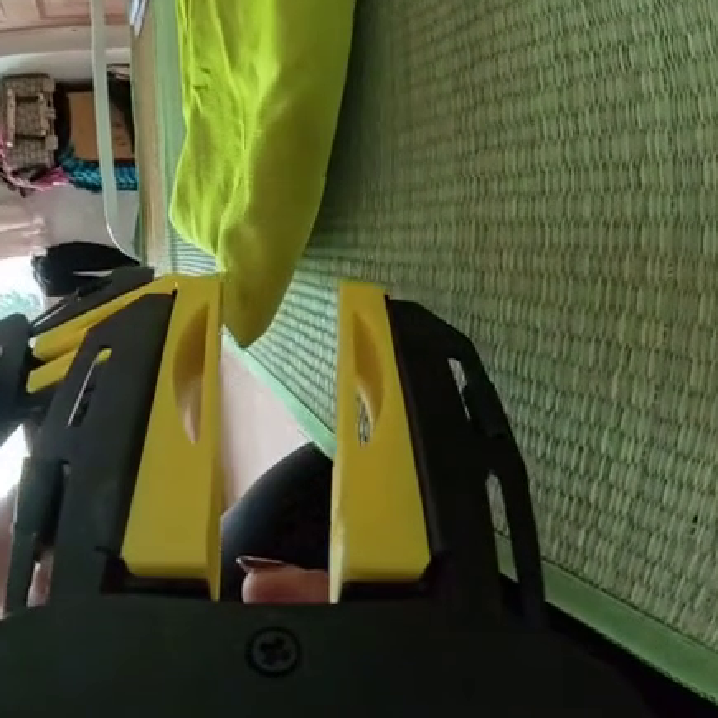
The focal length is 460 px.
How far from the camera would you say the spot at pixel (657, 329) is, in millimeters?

105 mm

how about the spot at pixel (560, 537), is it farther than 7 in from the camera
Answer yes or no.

no

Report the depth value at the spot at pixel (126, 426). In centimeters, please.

7.4 cm

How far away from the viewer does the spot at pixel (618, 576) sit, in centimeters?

12.1 cm

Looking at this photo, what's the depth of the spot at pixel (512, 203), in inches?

5.4 in

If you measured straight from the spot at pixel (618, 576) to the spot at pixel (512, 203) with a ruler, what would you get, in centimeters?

11.6 cm

